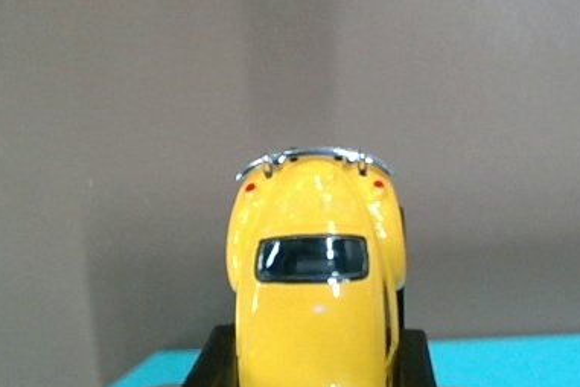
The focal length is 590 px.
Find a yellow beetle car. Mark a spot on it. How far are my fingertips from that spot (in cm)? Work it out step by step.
Where the fingertips would meet: at (322, 363), depth ≈ 16.4 cm
Yellow beetle car: at (315, 244), depth ≈ 14.8 cm
Ahead = object depth - fingertip depth = 14.8 - 16.4 = -1.6 cm
Right of the fingertips ≈ -0.1 cm
Down from the fingertips ≈ -3.6 cm
Distance = √(ahead² + right² + down²) = √((-1.6)² + (-0.1)² + (-3.6)²) = 3.9 cm
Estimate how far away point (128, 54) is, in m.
0.348
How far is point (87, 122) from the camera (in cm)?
35.4
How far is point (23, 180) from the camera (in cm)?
36.0
